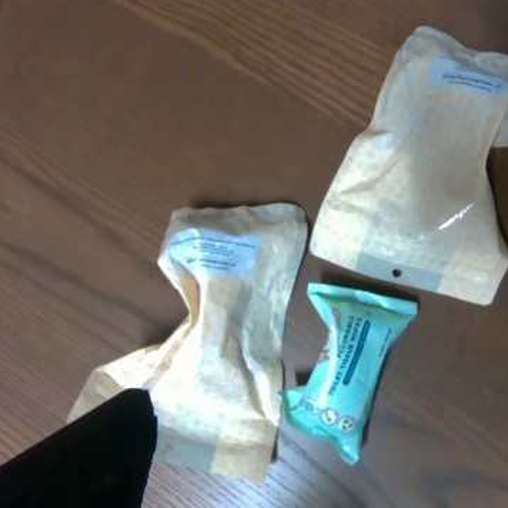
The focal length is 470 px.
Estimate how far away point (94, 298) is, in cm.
41.8
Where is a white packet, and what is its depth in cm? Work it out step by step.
Location: (405, 224)
Endpoints: (397, 281), (486, 52)
Apparent size = sqrt((486 - 397)^2 + (281 - 52)^2) = 246 px
Real size ≈ 20.3 cm
Depth = focal length * real size / apparent size = 470 * 20.3 / 246 = 38.8 cm
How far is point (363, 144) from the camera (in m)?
0.380
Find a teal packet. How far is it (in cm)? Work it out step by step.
Location: (367, 317)
Endpoints: (309, 434), (366, 291)
Apparent size = sqrt((366 - 309)^2 + (434 - 291)^2) = 154 px
Real size ≈ 11.8 cm
Depth = focal length * real size / apparent size = 470 * 11.8 / 154 = 36.0 cm
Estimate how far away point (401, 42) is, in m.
0.414
